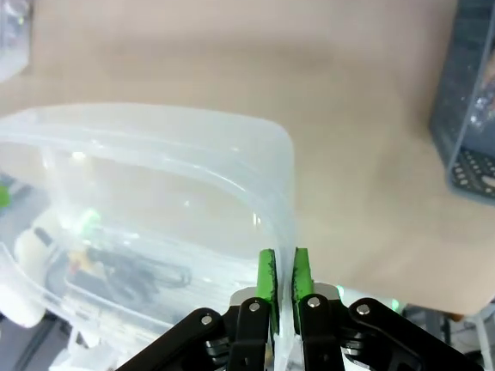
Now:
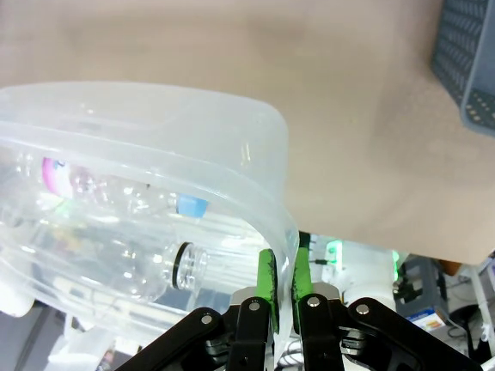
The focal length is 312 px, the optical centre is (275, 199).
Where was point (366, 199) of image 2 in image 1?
[363, 249]
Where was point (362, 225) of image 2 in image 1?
[359, 273]
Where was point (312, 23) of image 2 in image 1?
[317, 86]
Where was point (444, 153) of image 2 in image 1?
[440, 209]
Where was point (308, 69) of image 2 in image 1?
[312, 128]
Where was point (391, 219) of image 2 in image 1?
[387, 269]
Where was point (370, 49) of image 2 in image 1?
[371, 111]
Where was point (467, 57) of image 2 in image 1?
[458, 125]
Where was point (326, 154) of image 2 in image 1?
[326, 206]
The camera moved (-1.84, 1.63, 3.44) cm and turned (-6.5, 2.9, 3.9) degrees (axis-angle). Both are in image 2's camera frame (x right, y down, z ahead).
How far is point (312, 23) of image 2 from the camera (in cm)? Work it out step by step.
Match in image 1: (317, 86)
Lens distortion: too large to triangulate
Estimated depth ≈ 30.7 cm
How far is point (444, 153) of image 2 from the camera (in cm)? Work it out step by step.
Match in image 1: (440, 209)
Lens distortion: too large to triangulate
Estimated depth ≈ 39.1 cm
